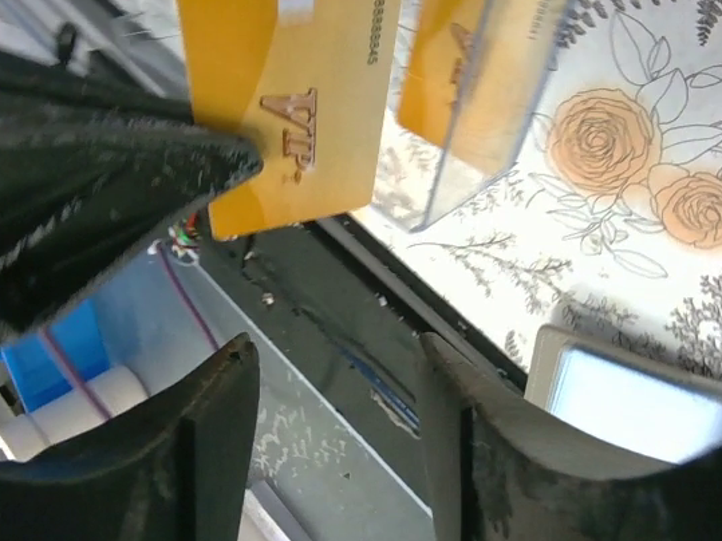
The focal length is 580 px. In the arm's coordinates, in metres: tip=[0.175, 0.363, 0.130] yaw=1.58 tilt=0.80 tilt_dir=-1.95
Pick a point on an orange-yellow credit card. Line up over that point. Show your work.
Orange-yellow credit card: pixel (288, 19)
Spot straight below the gripper: (566, 183)
Error right in the picture ≈ -0.027 m
Error up in the picture ≈ 0.073 m
Picture right, in the arm's axes = (cos(yaw), sin(yaw)) = (cos(1.58), sin(1.58)) = (-0.009, 1.000)
Picture up, in the arm's axes = (-sin(yaw), cos(yaw)) = (-1.000, -0.009)
Move = error right · picture right + error up · picture up = -0.027 · (-0.009, 1.000) + 0.073 · (-1.000, -0.009) = (-0.073, -0.028) m
Target = tip + move = (0.175, 0.363) + (-0.073, -0.028) = (0.102, 0.335) m
Length of the move = √((-0.073)² + (-0.028)²) = 0.078 m
Lined up already (within 0.02 m)? 0.078 ≥ 0.02, so no
